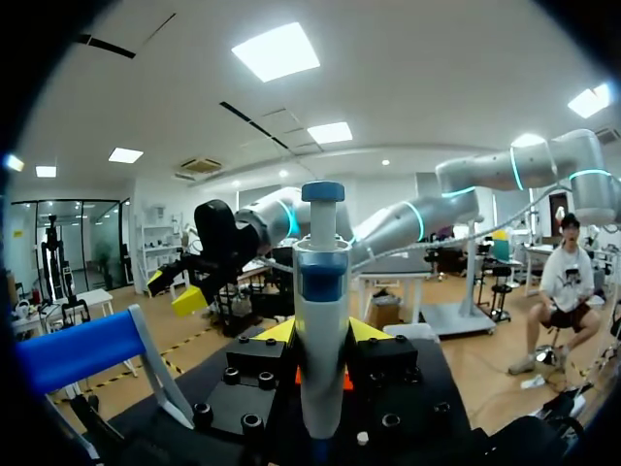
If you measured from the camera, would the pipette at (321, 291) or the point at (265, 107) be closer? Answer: The pipette at (321, 291).
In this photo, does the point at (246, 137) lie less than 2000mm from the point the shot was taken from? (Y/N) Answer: N.
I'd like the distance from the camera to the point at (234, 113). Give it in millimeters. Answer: 1968mm.
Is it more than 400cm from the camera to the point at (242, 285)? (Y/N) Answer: N.
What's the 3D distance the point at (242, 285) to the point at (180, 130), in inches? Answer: 98.9in.
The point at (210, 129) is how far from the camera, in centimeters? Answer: 224.3cm.
